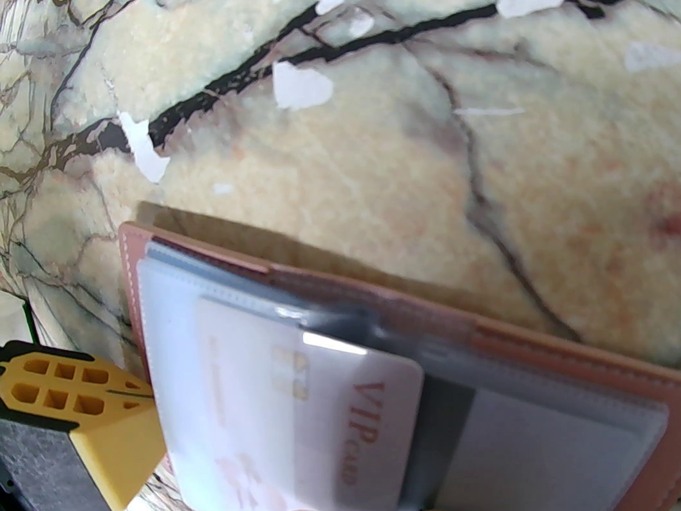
<question>The card holder @ (644,412) within 5 inches of the fingers' ends? Return a boolean.</question>
<answer>true</answer>
<question>wrist camera: gripper needs up or down to point at the white credit card @ (361,423)?</question>
<answer>up</answer>
<question>Along the viewing direction, how far away is the white credit card @ (361,423)?</question>
<answer>3.4 inches</answer>
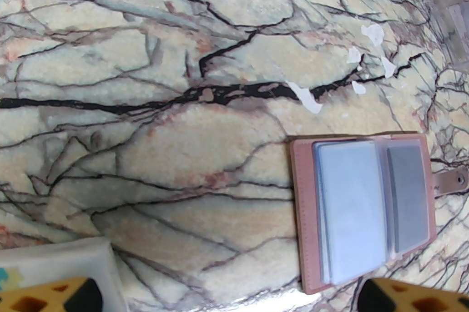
<question>The card holder @ (304,217) within 9 inches of the fingers' ends? Return a boolean.</question>
<answer>true</answer>
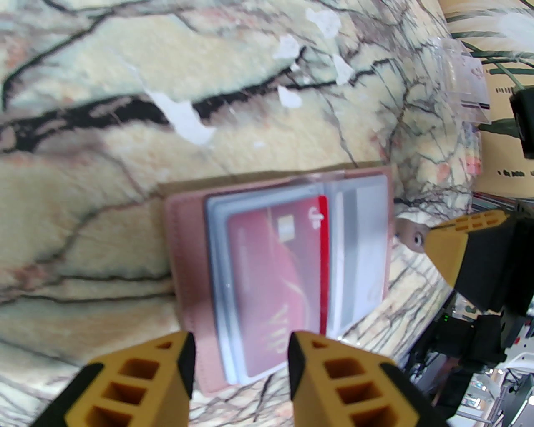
<question>The red VIP card @ (275,275) within 0.6 inches of the fingers' ends? Return a boolean.</question>
<answer>false</answer>
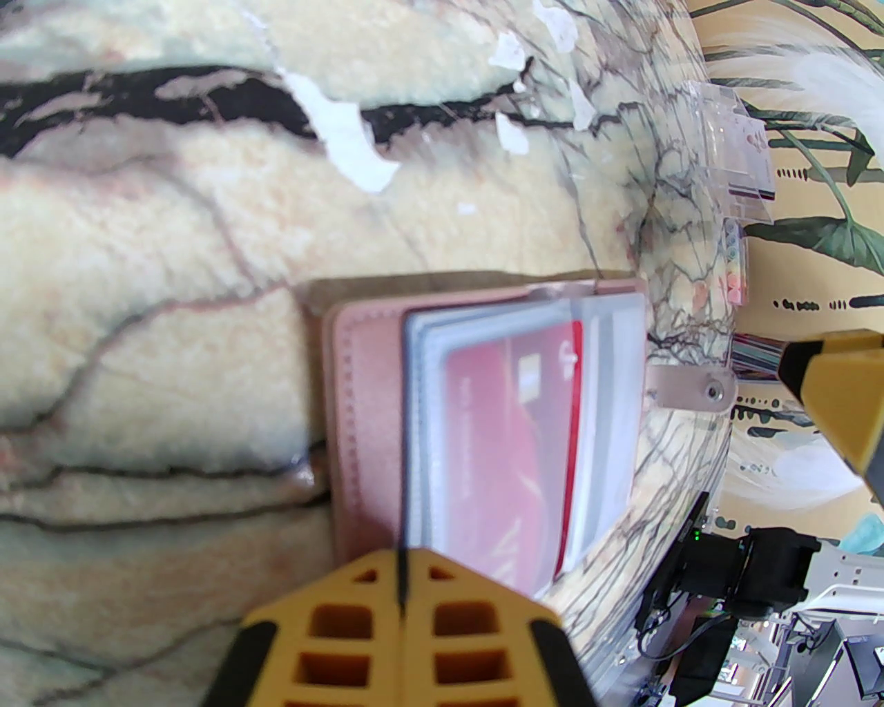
<question>The red credit card @ (507,455) within 1.9 inches of the fingers' ends? Return a boolean.</question>
<answer>true</answer>
